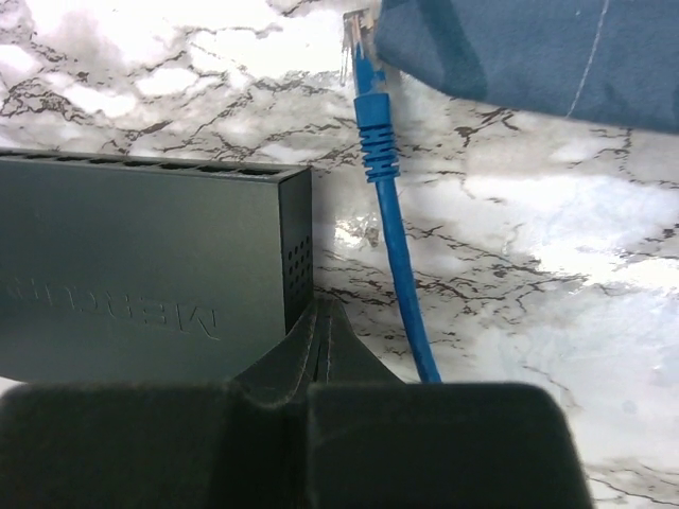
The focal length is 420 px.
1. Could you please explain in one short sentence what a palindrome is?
A palindrome is a word or phrase that reads the same forwards and backwards.
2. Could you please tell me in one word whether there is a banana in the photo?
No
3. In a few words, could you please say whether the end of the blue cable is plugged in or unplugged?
Unplugged, lying loose
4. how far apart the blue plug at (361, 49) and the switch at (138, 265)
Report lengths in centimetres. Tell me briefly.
The distance is about 9.7 centimetres.
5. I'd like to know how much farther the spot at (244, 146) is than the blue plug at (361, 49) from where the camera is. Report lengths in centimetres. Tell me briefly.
Just about 3.2 centimetres.
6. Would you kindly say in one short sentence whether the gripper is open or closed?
The gripper is closed.
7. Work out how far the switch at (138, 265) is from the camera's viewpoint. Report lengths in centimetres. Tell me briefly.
Its depth is about 13.7 centimetres.
